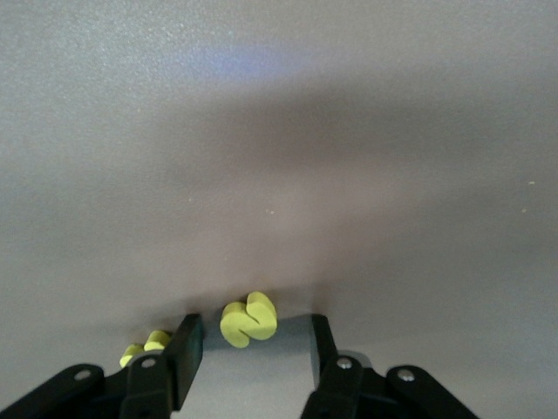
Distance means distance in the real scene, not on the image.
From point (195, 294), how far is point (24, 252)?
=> A straight line from point (195, 294) to point (24, 252) would be 2.9 in long.
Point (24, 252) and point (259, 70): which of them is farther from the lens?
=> Between point (259, 70) and point (24, 252), the one that lies farther from the camera is point (24, 252).
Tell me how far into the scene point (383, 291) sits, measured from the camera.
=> Point (383, 291) sits 5.9 in from the camera.
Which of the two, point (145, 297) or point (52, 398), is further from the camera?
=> Given point (145, 297) and point (52, 398), the farther one from the lens is point (145, 297).
